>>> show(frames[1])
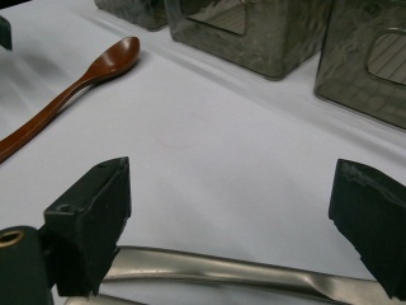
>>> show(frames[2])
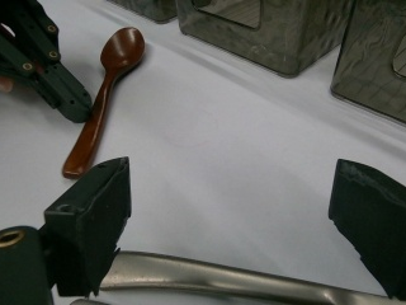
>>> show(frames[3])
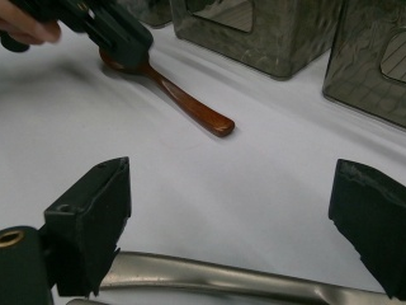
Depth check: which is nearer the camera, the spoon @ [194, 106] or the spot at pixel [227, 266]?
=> spot at pixel [227, 266]
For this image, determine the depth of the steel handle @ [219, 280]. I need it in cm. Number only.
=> 12.4
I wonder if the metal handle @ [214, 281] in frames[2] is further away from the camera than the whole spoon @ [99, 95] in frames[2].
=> No.
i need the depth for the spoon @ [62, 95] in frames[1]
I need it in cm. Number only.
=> 23.9
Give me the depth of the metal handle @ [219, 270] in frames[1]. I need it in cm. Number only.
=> 13.1
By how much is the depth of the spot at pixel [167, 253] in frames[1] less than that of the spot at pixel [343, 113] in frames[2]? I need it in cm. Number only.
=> 4.9
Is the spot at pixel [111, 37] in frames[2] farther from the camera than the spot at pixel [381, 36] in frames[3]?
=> Yes.
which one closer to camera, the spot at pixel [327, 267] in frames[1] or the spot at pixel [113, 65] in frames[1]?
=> spot at pixel [327, 267] in frames[1]
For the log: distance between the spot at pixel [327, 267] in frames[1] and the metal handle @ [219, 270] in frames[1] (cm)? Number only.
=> 5.1
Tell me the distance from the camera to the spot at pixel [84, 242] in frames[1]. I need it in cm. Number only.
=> 6.4
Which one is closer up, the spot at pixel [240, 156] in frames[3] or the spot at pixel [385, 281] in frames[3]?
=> spot at pixel [385, 281] in frames[3]
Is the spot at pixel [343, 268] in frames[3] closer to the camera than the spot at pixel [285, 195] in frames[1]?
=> Yes.
